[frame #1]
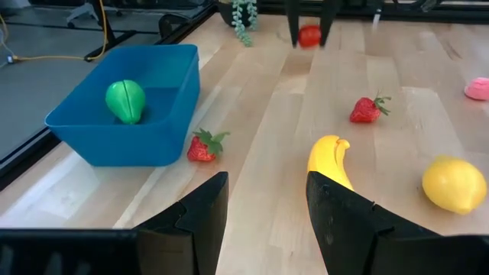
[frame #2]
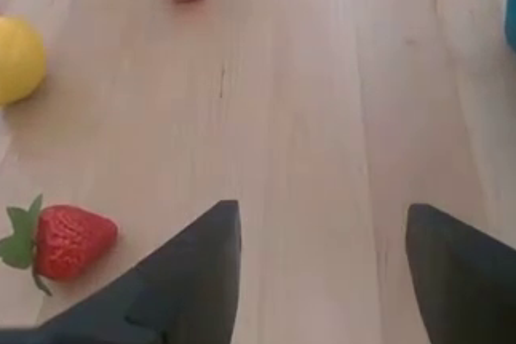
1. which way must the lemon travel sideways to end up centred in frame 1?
left
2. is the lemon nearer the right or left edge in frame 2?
left
